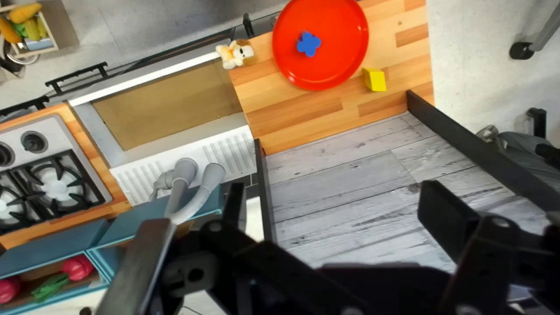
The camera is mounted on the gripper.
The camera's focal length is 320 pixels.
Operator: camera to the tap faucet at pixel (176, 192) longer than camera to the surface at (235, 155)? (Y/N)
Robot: N
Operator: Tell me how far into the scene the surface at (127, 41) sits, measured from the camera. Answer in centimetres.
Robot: 112.0 centimetres
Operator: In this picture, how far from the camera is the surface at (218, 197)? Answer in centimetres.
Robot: 60.9 centimetres
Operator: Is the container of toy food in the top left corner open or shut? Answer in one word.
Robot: Open
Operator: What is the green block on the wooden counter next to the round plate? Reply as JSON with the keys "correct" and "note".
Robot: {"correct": false, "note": "The block on the counter near the plate is yellow, not green."}
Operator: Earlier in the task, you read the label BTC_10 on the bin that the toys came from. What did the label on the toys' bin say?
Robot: The label on the bin said BTC_10.
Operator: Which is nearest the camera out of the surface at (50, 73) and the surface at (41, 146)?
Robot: The surface at (41, 146)
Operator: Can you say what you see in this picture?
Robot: I'm looking down on a toy kitchen with a stove on the left, a sink area in the middle, and a wooden counter holding a plate and a few small objects.
